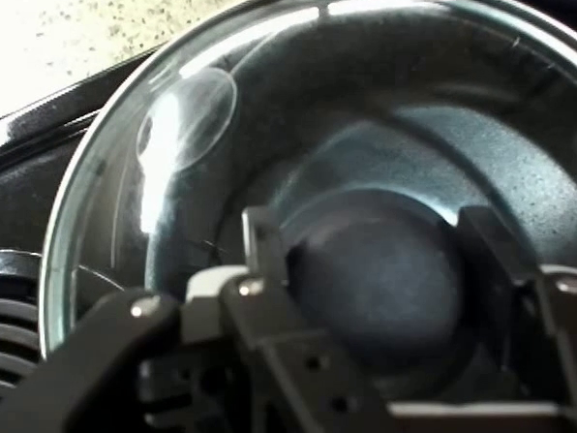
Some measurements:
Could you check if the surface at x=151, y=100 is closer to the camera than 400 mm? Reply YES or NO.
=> YES
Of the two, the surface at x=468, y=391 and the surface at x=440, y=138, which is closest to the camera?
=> the surface at x=468, y=391
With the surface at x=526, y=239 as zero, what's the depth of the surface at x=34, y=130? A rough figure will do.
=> 137 mm
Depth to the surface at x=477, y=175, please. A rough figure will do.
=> 197 mm
